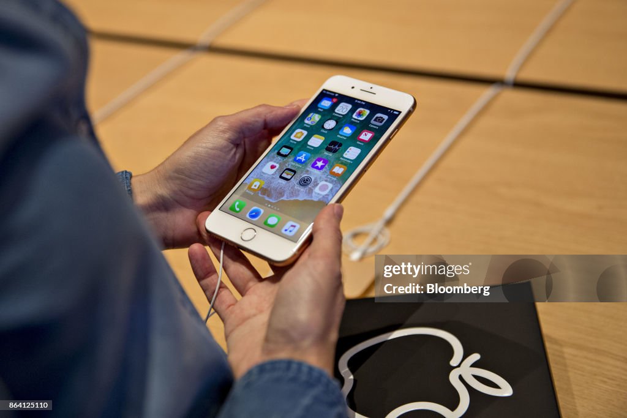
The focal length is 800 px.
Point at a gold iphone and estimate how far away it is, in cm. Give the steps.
Position in the image: (308, 167)
Opposite edges: (235, 244), (387, 88)
Span in the image = √((387 − 235)² + (244 − 88)²) = 218 px
Real span ≈ 16.0 cm
Depth = focal length × real span / span in the image = 800 × 16.0 / 218 = 58.7 cm
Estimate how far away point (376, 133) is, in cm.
58.0
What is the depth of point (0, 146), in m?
0.352
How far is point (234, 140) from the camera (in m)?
0.616
